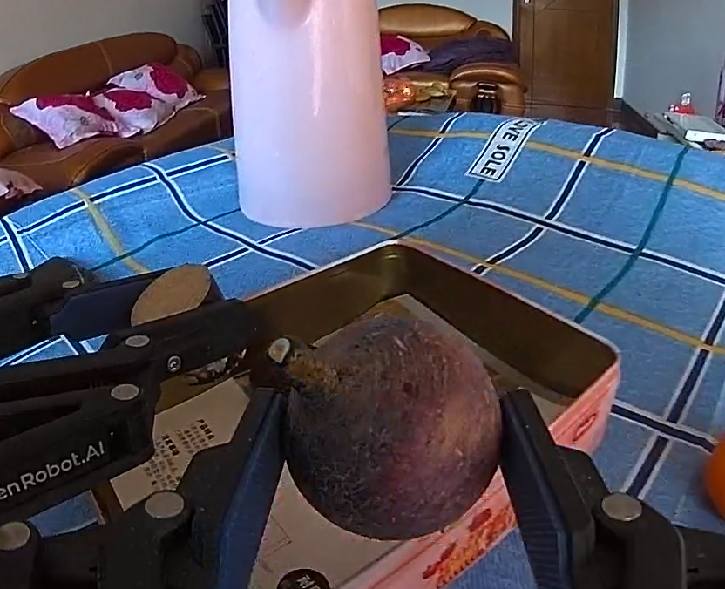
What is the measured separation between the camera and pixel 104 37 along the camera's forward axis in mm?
2893

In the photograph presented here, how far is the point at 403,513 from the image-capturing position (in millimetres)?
98

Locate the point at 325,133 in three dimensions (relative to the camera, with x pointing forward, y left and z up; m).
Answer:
(0.400, 0.029, 0.124)

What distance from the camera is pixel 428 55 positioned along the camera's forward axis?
3.338m

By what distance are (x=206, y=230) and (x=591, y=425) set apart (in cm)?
34.4

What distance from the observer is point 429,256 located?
0.286 metres

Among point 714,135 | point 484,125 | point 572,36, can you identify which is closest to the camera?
point 484,125

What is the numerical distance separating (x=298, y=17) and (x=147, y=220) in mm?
216

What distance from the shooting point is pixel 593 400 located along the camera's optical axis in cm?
18.8

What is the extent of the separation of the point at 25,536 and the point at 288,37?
0.370 meters

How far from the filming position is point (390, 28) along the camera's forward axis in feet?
11.403

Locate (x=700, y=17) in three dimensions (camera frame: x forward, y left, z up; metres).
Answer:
(2.195, -1.828, 1.486)

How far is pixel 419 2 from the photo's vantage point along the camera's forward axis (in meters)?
3.740

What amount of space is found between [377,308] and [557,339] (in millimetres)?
115

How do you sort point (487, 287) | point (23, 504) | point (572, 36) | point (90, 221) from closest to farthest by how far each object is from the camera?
point (23, 504) → point (487, 287) → point (90, 221) → point (572, 36)

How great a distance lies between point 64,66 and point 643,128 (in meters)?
3.619

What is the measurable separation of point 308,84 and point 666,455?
0.339m

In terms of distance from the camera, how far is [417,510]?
3.83 inches

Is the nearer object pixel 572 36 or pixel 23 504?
pixel 23 504

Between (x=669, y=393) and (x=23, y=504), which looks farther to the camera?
(x=669, y=393)

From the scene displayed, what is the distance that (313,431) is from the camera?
102 millimetres

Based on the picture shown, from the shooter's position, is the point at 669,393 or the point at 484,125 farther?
the point at 484,125

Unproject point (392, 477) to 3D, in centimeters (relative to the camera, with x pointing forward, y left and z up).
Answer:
(9.5, -0.5, -3.4)
